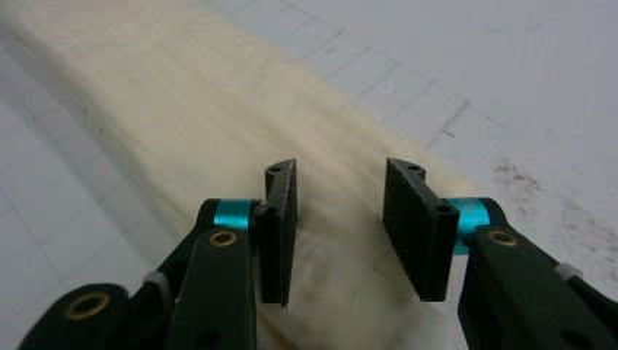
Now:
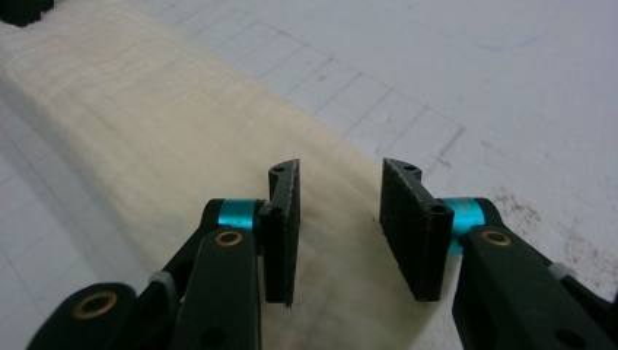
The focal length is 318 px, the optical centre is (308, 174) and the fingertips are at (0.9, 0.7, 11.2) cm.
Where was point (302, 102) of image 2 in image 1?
[312, 70]
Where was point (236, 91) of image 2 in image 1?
[251, 52]
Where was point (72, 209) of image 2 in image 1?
[77, 160]
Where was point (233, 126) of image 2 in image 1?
[250, 85]
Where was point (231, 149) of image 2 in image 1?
[245, 107]
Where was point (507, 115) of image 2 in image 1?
[511, 93]
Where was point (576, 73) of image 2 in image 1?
[578, 58]
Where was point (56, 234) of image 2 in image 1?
[64, 181]
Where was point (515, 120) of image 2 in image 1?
[518, 97]
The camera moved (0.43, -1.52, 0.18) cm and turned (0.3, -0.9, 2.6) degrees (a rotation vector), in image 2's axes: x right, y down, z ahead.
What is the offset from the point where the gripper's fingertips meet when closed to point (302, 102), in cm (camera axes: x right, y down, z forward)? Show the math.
Match in image 1: (312, 70)
Lens distortion: small
With the camera's turn undone = (312, 70) rotated by (-0.3, 0.9, -2.6) degrees = (312, 72)
Shift in y = 72 − 102 = -30 px
Pixels from centre = 72 − 174 = -102 px
Depth = (focal length × move down − pixels from centre × move ahead) ÷ shift = (318 × (-1.52) − (-102) × 0.18) ÷ (-30) = (-483.36 − (-18.36)) ÷ (-30) = -465 ÷ (-30) = 15.5 cm
Right of the camera = (x − centre x) × depth ÷ focal length = (302 − 308) × 15.5 ÷ 318 = -0.3 cm
Down from the camera = (y − centre y) × depth ÷ focal length = (102 − 174) × 15.5 ÷ 318 = -3.5 cm
Offset = (right, down, depth) − fingertips = (-0.3, -3.5, 15.5) − (0.9, 0.7, 11.2) = (-1.2, -4.2, 4.3) cm
Between the fingers? no
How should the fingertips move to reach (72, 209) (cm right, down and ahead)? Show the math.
Match in image 1: (77, 160)
Lens distortion: small
With the camera's turn undone = (77, 160) rotated by (-0.3, 0.9, -2.6) degrees = (84, 172)
Shift in y = 172 − 209 = -37 px
Pixels from centre = 172 − 174 = -2 px
Depth = (focal length × move down − pixels from centre × move ahead) ÷ shift = (318 × (-1.52) − (-2) × 0.18) ÷ (-37) = (-483.36 − (-0.36)) ÷ (-37) = -483 ÷ (-37) = 13.1 cm
Right of the camera ≈ -9.9 cm
Down from the camera ≈ 1.5 cm
Offset = (right, down, depth) − fingertips = (-9.9, 1.5, 13.1) − (0.9, 0.7, 11.2) = (-10.8, 0.8, 1.9) cm
Between the fingers? no
